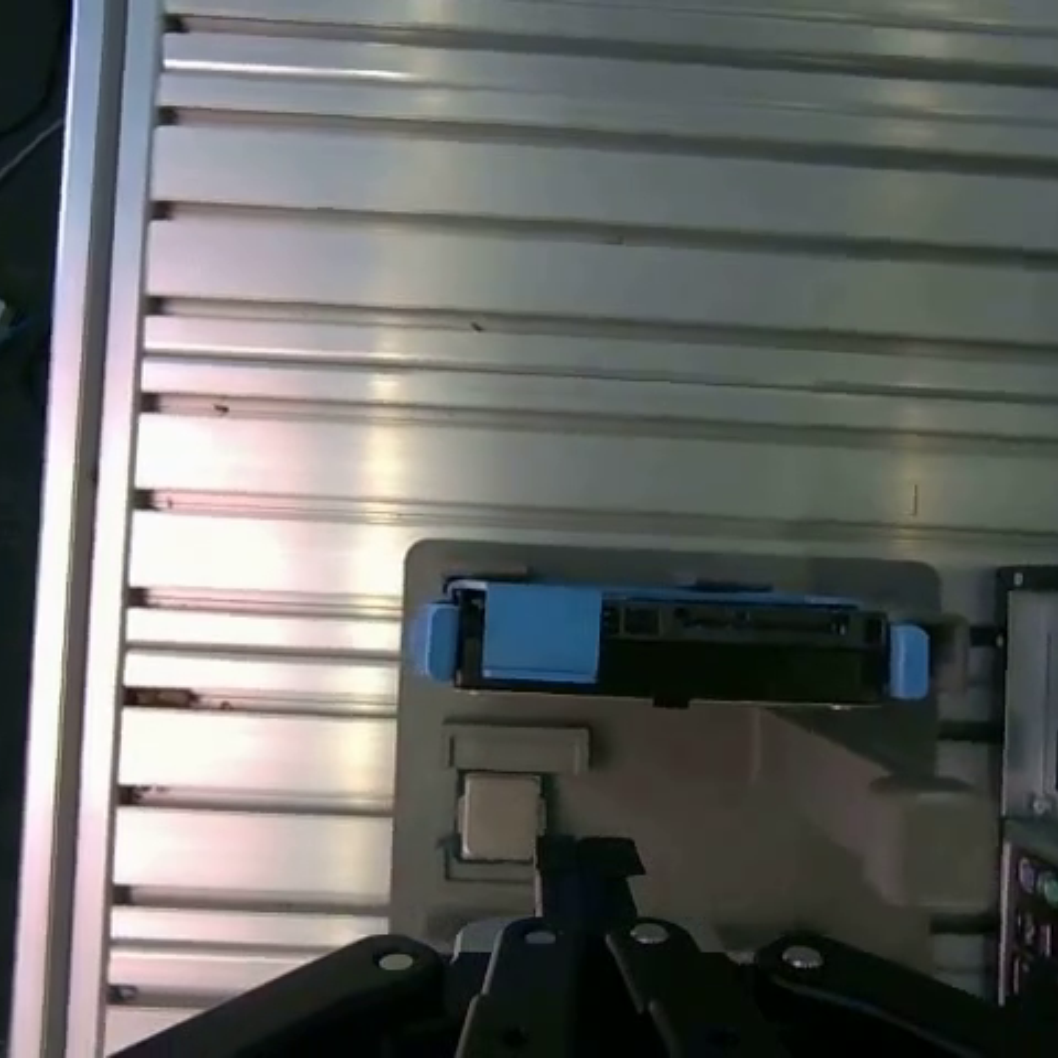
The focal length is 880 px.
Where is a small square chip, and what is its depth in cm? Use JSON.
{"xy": [497, 816], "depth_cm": 33.6}
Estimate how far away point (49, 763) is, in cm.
34.9
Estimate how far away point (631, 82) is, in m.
0.365
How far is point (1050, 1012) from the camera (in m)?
0.314
